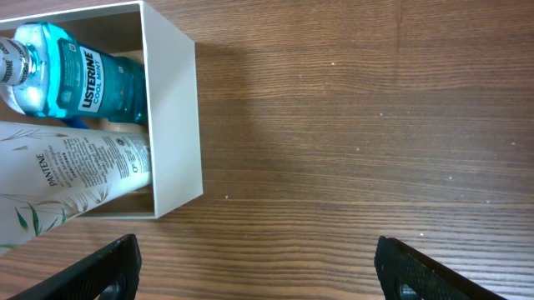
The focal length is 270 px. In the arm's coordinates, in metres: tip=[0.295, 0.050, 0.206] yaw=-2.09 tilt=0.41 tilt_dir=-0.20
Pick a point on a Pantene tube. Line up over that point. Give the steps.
Pantene tube: at (71, 167)
Where the gripper would land: (291, 173)
Error right in the image ≈ -0.137 m
Error up in the image ≈ 0.018 m
Image right, in the arm's axes = (cos(yaw), sin(yaw)) = (cos(-2.09), sin(-2.09)) = (-0.496, -0.868)
Image up, in the arm's axes = (-sin(yaw), cos(yaw)) = (0.868, -0.496)
Move = error right × image right + error up × image up = -0.137 × (-0.496, -0.868) + 0.018 × (0.868, -0.496) = (0.084, 0.110) m
New position = tip + move = (0.295, 0.050) + (0.084, 0.110) = (0.379, 0.160) m
Length of the move = √(0.084² + 0.110²) = 0.138 m
Lined up before moving (within 0.02 m)? 0.138 ≥ 0.02, so no
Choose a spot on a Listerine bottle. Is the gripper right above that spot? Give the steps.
Listerine bottle: at (65, 82)
Where the gripper would land: (291, 173)
Error right in the image ≈ -0.179 m
Error up in the image ≈ 0.083 m
Image right, in the arm's axes = (cos(yaw), sin(yaw)) = (cos(-2.09), sin(-2.09)) = (-0.496, -0.868)
Image up, in the arm's axes = (-sin(yaw), cos(yaw)) = (0.868, -0.496)
Move = error right × image right + error up × image up = -0.179 × (-0.496, -0.868) + 0.083 × (0.868, -0.496) = (0.161, 0.114) m
New position = tip + move = (0.295, 0.050) + (0.161, 0.114) = (0.456, 0.164) m
Length of the move = √(0.161² + 0.114²) = 0.197 m
Lined up (within 0.02 m)? 0.197 ≥ 0.02, so no
